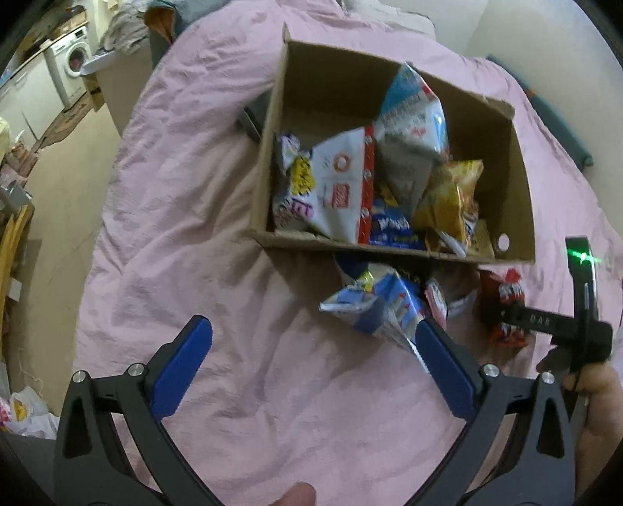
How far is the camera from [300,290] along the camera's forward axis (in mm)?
206

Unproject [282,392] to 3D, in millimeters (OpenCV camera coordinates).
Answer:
(-24, 113, 166)

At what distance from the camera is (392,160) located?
0.178 meters

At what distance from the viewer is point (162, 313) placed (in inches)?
6.64

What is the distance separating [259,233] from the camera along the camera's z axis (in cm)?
13.7

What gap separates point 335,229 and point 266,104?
0.698 feet

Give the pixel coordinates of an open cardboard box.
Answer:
(510, 187)

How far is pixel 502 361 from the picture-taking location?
0.648ft

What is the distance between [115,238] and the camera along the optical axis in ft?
0.644

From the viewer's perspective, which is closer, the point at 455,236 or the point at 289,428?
the point at 289,428

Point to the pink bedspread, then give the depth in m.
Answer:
[175,218], 0.214 m

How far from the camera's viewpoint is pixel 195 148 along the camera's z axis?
0.253 meters

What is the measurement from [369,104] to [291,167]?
0.446ft

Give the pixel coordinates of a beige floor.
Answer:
[58,187]

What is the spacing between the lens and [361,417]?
0.163 metres

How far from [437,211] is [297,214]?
12.5cm

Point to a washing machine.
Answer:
[74, 62]

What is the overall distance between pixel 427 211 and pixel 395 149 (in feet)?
0.233

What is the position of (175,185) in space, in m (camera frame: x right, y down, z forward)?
(-0.152, -0.072, 0.228)

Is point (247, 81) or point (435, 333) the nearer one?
point (435, 333)

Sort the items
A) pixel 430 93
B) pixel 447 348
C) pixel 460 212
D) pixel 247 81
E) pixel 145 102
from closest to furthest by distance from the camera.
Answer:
pixel 447 348, pixel 430 93, pixel 460 212, pixel 145 102, pixel 247 81
